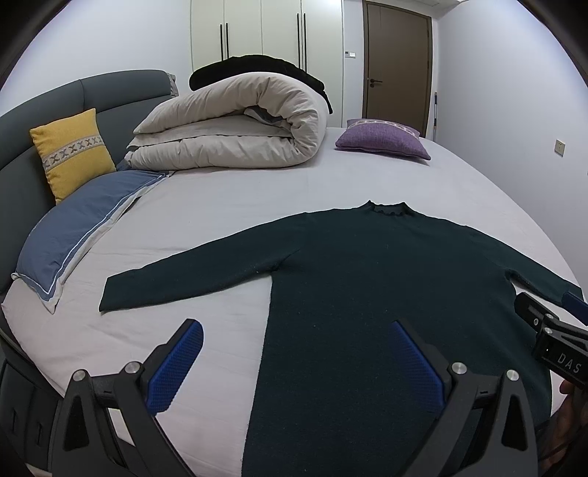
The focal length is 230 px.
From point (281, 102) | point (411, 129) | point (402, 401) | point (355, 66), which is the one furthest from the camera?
point (355, 66)

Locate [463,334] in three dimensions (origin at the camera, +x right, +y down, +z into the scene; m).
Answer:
(0.243, 0.115, 0.242)

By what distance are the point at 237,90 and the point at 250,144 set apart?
0.703 feet

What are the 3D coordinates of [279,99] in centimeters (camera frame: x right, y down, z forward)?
(-4.6, -50.2, 61.1)

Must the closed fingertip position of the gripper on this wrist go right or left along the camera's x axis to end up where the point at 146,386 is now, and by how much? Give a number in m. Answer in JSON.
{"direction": "left", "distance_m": 0.052}

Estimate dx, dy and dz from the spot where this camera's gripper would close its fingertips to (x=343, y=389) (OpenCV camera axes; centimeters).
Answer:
(5.6, 11.7, 8.5)

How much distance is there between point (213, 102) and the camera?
0.652m

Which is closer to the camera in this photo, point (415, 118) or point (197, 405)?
point (197, 405)

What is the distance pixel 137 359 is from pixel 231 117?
82.4cm

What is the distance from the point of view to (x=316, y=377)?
0.759ft

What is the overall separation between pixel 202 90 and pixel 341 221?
719 millimetres

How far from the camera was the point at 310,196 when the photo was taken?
569mm

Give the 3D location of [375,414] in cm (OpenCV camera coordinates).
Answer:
(8.8, 17.2, 18.6)

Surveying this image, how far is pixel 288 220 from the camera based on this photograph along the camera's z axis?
17.97 inches

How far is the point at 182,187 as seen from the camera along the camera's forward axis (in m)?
0.669

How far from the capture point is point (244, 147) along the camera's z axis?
699mm

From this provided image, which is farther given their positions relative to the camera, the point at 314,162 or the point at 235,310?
the point at 314,162

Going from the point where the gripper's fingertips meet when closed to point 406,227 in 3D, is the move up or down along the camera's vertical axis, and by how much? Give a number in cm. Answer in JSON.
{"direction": "up", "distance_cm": 9.0}

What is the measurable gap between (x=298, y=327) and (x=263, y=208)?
329mm

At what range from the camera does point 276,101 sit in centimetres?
62.2

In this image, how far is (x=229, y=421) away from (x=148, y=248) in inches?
15.75

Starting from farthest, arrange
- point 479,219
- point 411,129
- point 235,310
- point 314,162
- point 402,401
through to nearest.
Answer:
point 411,129 → point 314,162 → point 479,219 → point 235,310 → point 402,401

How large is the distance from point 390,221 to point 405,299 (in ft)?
0.696

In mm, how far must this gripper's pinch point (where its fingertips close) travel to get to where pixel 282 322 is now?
172

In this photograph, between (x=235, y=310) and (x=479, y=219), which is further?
(x=479, y=219)

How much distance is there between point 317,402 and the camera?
0.680 ft

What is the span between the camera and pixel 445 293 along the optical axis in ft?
0.990
